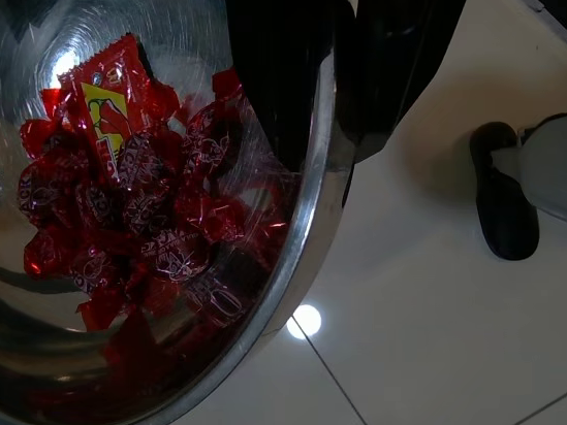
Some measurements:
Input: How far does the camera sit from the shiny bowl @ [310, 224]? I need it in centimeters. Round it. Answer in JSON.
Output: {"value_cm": 7}
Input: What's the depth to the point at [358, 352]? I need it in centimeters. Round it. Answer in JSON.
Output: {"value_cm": 62}
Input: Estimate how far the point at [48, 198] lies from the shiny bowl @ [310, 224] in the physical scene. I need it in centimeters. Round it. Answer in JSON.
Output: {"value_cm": 12}
